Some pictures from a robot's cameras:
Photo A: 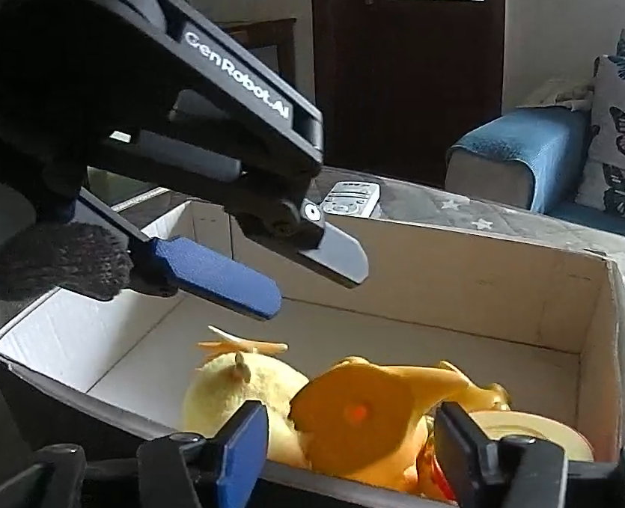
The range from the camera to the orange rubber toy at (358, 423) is one hundred ninety-five millimetres.
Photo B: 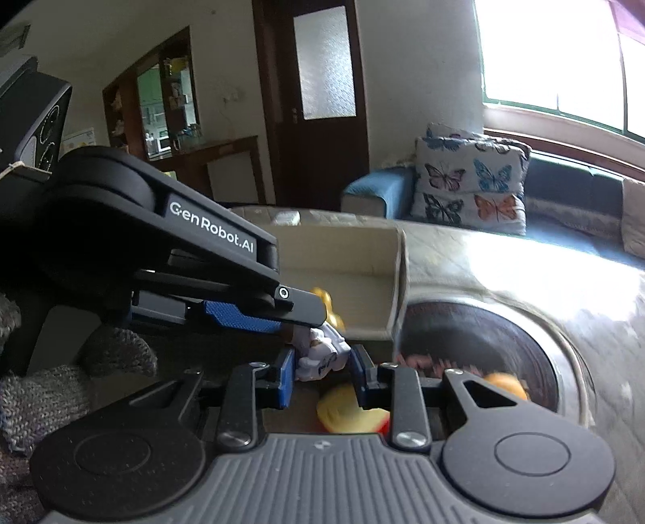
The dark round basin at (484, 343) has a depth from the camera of two hundred seventy-five millimetres.
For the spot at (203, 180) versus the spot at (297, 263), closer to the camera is the spot at (297, 263).
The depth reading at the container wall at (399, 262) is two hundred eighty-five millimetres.
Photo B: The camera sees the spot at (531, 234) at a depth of one thousand two hundred sixteen millimetres.
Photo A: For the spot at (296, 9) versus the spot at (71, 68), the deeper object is the spot at (296, 9).
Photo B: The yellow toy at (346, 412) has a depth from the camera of two hundred two millimetres.
